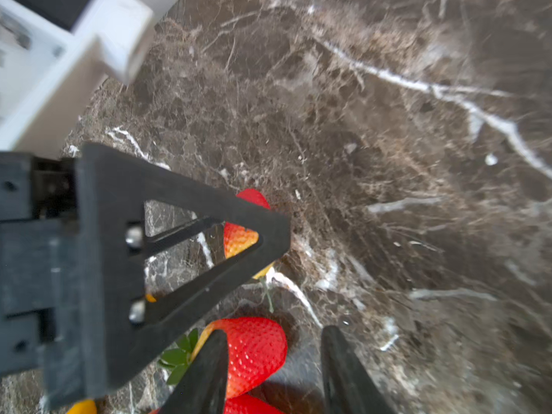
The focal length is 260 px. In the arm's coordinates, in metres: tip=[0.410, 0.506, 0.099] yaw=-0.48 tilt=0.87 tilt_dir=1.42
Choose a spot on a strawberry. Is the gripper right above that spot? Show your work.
Strawberry: at (256, 335)
Spot straight below the gripper: (316, 319)
Gap right in the image ≈ -0.033 m
Gap up in the image ≈ -0.007 m
Image right, in the arm's axes = (cos(yaw), sin(yaw)) = (cos(-0.48), sin(-0.48)) = (0.887, -0.462)
Image up, in the arm's axes = (-sin(yaw), cos(yaw)) = (0.462, 0.887)
Move = gap right × image right + gap up × image up = -0.033 × (0.887, -0.462) + (-0.007) × (0.462, 0.887) = (-0.033, 0.009) m
Goal = tip + move = (0.410, 0.506) + (-0.033, 0.009) = (0.377, 0.515) m
Length of the move = √((-0.033)² + 0.009²) = 0.034 m
Lined up (within 0.02 m)? 0.034 ≥ 0.02, so no
